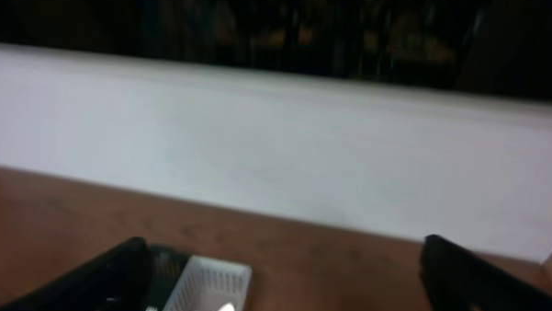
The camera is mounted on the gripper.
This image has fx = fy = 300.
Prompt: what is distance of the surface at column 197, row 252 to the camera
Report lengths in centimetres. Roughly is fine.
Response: 71 cm

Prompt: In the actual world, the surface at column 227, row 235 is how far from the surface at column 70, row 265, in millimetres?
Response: 351 mm

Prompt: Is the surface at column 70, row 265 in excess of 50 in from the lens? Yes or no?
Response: no

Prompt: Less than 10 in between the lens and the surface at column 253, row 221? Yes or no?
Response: no

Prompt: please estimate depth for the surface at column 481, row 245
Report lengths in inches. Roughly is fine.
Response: 28 in

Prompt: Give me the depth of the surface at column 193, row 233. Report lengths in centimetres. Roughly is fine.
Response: 76 cm

